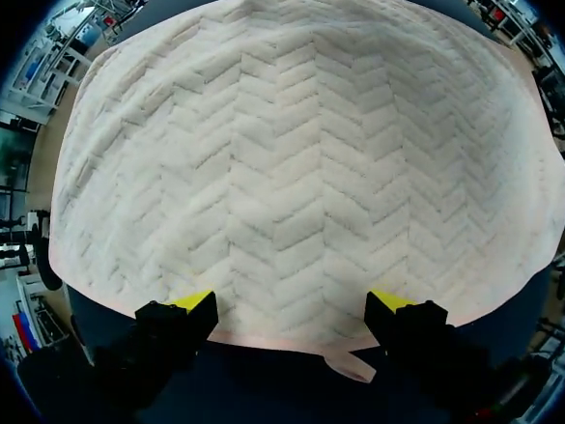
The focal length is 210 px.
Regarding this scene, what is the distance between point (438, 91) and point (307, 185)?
0.130 meters

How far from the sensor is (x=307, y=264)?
10.8 cm

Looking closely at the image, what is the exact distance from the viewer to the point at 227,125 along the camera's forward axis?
0.369ft

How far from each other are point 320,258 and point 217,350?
93mm

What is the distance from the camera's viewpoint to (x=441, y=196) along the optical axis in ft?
0.331

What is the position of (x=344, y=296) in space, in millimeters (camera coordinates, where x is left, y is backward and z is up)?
(-35, -105, -48)

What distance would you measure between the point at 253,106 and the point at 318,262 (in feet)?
0.323

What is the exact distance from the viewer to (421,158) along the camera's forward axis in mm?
103

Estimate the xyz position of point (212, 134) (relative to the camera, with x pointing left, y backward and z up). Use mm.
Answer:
(42, -113, 47)

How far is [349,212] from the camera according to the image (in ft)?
0.352

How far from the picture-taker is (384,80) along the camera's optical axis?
0.103 m

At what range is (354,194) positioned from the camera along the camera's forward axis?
0.107 m

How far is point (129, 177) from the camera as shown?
117mm

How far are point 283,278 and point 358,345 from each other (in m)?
0.066

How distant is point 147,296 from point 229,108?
14.0 centimetres

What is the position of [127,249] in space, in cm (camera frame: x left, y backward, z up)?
(11.4, -11.7, -2.7)

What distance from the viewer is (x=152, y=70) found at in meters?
0.119

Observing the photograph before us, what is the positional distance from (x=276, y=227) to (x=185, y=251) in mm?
59
